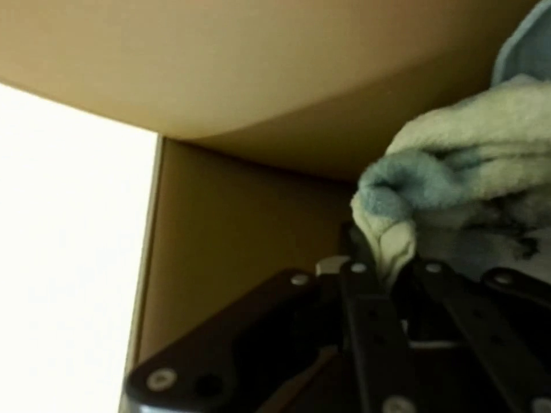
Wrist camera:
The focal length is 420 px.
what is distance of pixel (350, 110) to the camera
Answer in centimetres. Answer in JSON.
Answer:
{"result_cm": 19.0}
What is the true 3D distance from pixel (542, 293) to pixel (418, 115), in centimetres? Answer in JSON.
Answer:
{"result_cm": 10.3}
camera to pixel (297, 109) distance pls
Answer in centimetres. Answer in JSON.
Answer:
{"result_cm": 19.3}
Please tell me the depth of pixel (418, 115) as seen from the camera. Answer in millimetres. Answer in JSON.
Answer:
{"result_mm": 188}
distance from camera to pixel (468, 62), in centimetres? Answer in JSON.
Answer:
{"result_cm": 16.7}
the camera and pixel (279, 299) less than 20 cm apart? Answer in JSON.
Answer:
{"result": true}
